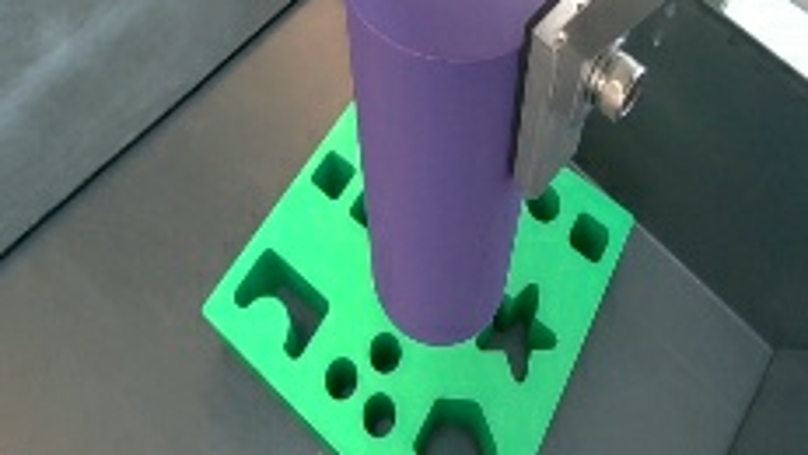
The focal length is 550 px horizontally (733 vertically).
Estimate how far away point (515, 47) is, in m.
0.111
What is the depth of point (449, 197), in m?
0.138
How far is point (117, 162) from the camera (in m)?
0.483
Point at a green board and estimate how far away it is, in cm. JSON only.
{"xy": [498, 390], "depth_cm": 36.3}
